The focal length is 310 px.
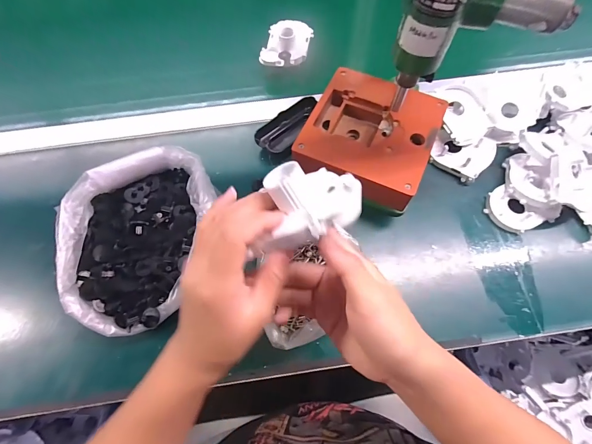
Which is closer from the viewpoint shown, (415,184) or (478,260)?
(415,184)

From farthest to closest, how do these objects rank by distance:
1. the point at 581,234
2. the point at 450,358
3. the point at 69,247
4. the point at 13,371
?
the point at 581,234 → the point at 13,371 → the point at 69,247 → the point at 450,358

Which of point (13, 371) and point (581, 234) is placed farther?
point (581, 234)

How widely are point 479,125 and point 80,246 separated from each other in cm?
50.6

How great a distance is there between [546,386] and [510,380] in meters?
0.057

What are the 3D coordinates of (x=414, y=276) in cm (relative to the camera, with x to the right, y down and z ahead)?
(14.5, 6.6, 37.9)

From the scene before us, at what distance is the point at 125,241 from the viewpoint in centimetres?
34.7

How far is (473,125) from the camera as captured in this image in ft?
1.371

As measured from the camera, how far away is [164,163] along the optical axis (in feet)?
1.226

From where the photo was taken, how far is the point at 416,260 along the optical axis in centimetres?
38.6

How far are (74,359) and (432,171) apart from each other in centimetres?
53.1

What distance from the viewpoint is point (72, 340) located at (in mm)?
397

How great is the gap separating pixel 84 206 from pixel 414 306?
386mm

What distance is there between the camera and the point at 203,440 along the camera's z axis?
45.3 cm

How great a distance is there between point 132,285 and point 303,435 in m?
0.241

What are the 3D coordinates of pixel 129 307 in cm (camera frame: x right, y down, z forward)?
(-17.4, 8.9, 32.3)

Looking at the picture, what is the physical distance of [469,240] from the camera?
391 millimetres

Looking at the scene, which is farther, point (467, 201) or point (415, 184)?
point (467, 201)

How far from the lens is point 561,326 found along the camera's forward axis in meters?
0.352

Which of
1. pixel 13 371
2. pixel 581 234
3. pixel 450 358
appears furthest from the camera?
pixel 581 234

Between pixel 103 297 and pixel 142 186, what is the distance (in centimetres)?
13.1

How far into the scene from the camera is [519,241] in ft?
1.279

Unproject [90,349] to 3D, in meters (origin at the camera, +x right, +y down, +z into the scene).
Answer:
(-0.273, 0.170, 0.414)
